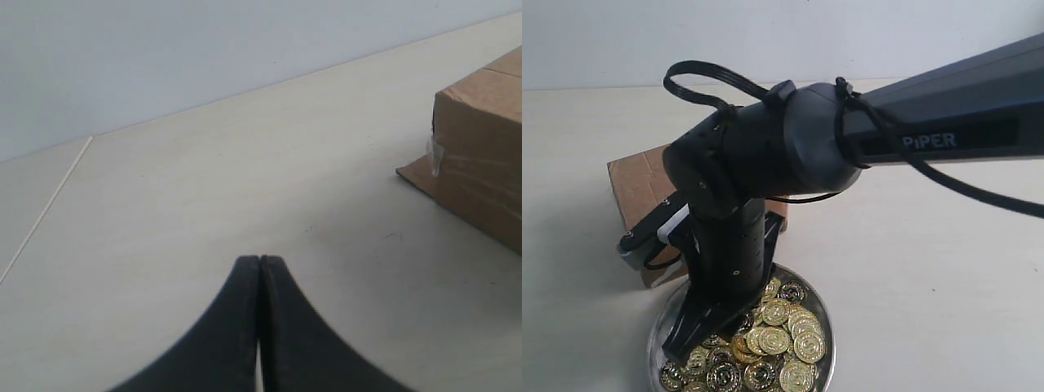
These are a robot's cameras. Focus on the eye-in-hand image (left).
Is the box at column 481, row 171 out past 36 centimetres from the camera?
no
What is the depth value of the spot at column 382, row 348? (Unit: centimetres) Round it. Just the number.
26
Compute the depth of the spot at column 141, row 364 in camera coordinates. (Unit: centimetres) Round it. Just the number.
31
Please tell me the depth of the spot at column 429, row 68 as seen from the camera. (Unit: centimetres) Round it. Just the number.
54
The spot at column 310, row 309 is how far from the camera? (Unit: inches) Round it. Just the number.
3
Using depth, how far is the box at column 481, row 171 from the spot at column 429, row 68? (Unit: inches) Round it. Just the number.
12
